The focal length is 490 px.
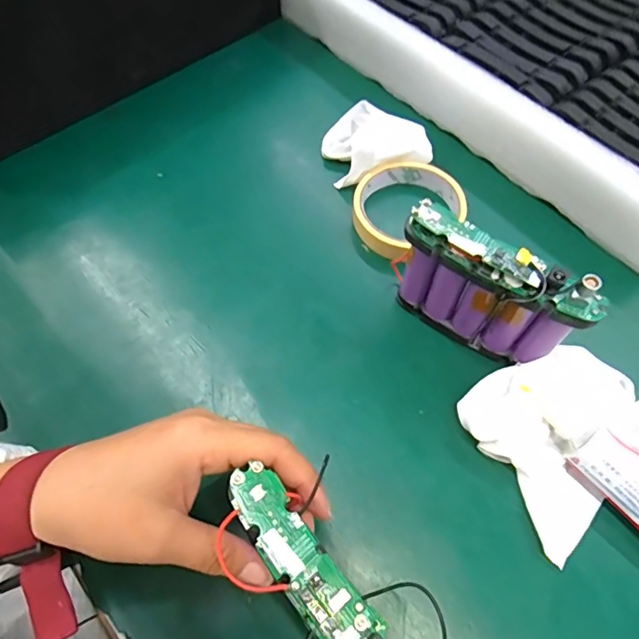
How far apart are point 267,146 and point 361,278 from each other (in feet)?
0.516

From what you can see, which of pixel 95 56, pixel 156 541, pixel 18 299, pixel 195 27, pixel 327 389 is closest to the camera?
pixel 156 541

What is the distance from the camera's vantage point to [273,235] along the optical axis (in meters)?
0.405

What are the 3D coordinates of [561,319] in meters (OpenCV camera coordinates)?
(0.134, 0.000, 0.270)

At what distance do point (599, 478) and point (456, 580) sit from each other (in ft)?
0.332

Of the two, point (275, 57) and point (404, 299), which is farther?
point (275, 57)

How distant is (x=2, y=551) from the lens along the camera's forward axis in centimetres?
21.3

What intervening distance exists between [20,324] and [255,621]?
0.265 metres

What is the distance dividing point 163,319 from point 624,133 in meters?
0.385

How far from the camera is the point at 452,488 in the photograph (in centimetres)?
30.3

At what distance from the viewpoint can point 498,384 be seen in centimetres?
31.5

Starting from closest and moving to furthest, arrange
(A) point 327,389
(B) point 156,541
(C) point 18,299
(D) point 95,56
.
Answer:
(B) point 156,541 < (A) point 327,389 < (C) point 18,299 < (D) point 95,56

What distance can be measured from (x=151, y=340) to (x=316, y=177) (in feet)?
0.650

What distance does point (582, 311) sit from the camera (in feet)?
0.868

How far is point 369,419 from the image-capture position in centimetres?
32.4

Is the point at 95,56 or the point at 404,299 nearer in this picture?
the point at 404,299

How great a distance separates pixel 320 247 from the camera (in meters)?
0.397

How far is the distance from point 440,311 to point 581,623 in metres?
0.197

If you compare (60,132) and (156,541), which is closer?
(156,541)

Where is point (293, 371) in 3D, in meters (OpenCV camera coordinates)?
(-0.018, 0.036, 0.338)

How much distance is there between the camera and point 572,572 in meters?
0.277

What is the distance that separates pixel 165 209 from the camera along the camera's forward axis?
0.405 meters

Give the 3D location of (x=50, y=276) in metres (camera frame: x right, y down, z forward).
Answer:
(-0.209, -0.034, 0.379)
